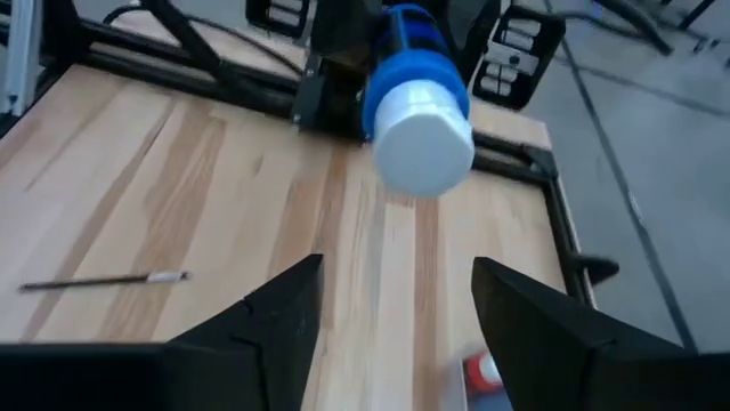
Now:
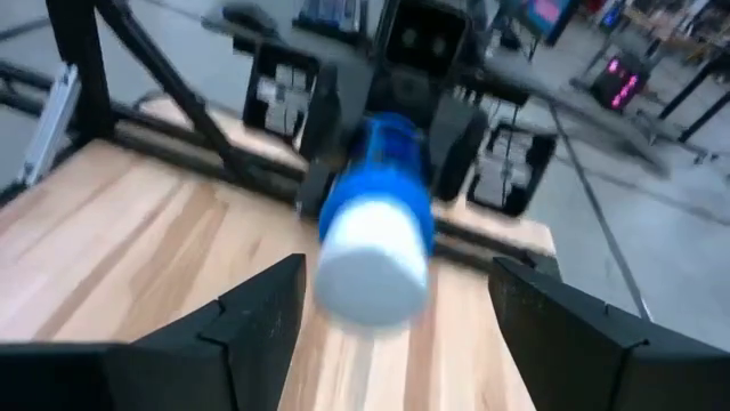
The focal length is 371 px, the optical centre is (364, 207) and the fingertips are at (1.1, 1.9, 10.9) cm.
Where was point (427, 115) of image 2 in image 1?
[440, 2]
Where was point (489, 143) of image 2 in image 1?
[498, 29]
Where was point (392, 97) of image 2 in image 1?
out of view
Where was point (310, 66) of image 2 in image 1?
out of view
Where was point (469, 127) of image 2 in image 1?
[484, 9]
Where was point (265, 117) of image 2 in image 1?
[265, 10]
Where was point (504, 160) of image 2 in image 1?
[512, 47]
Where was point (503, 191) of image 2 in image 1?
[509, 81]
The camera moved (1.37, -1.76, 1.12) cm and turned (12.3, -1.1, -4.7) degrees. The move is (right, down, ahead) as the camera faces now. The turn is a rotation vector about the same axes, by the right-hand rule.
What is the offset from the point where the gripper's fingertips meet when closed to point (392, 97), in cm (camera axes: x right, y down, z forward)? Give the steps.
Same point in image 1: out of view, so can't triangulate
Estimated depth: about 21.4 cm
Right of the camera = (x - centre x) * depth / focal length = (392 - 364) * 21.4 / 371 = 1.6 cm
Down from the camera = (y - centre y) * depth / focal length = (97 - 207) * 21.4 / 371 = -6.3 cm
Offset = (right, down, depth) - fingertips = (1.6, -6.3, 21.4) - (1.1, 1.9, 10.9) = (0.5, -8.2, 10.5) cm
Between the fingers? no
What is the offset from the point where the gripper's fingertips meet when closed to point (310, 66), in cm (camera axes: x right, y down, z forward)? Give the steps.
Same point in image 1: out of view, so can't triangulate
Estimated depth: about 22.1 cm
Right of the camera = (x - centre x) * depth / focal length = (310 - 364) * 22.1 / 371 = -3.2 cm
Down from the camera = (y - centre y) * depth / focal length = (66 - 207) * 22.1 / 371 = -8.4 cm
Offset = (right, down, depth) - fingertips = (-3.2, -8.4, 22.1) - (1.1, 1.9, 10.9) = (-4.3, -10.3, 11.2) cm
Between the fingers? no
